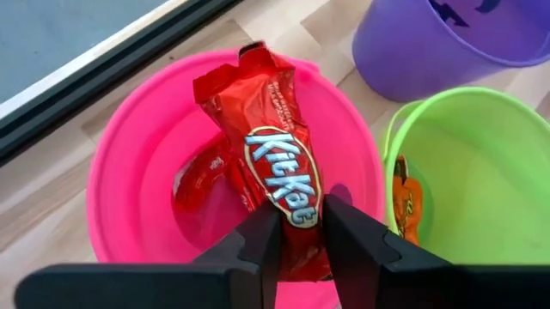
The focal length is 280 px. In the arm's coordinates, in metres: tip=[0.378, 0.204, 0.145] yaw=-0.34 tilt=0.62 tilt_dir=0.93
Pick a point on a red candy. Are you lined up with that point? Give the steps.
Red candy: at (268, 167)
Spot straight below the gripper: (303, 205)
Error right in the image: about -0.017 m
Error up in the image: about 0.011 m
Image right, in the arm's axes = (cos(yaw), sin(yaw)) = (cos(-0.34), sin(-0.34)) = (0.943, -0.333)
Image up, in the arm's axes = (-sin(yaw), cos(yaw)) = (0.333, 0.943)
Move = error right * image right + error up * image up = -0.017 * (0.943, -0.333) + 0.011 * (0.333, 0.943) = (-0.012, 0.016) m
Goal = tip + move = (0.378, 0.204) + (-0.012, 0.016) = (0.366, 0.220) m
Length of the move = sqrt((-0.012)^2 + 0.016^2) = 0.02000 m
Lined up (within 0.02 m)? 0.02000 >= 0.02, so no
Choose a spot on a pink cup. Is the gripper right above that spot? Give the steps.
Pink cup: at (137, 163)
Spot straight below the gripper: (303, 205)
Error right in the image: about -0.080 m
Error up in the image: about 0.027 m
Image right, in the arm's axes = (cos(yaw), sin(yaw)) = (cos(-0.34), sin(-0.34)) = (0.943, -0.333)
Image up, in the arm's axes = (-sin(yaw), cos(yaw)) = (0.333, 0.943)
Move = error right * image right + error up * image up = -0.080 * (0.943, -0.333) + 0.027 * (0.333, 0.943) = (-0.066, 0.052) m
Goal = tip + move = (0.378, 0.204) + (-0.066, 0.052) = (0.312, 0.256) m
Length of the move = sqrt((-0.066)^2 + 0.052^2) = 0.084 m
Lined up (within 0.02 m)? 0.084 >= 0.02, so no
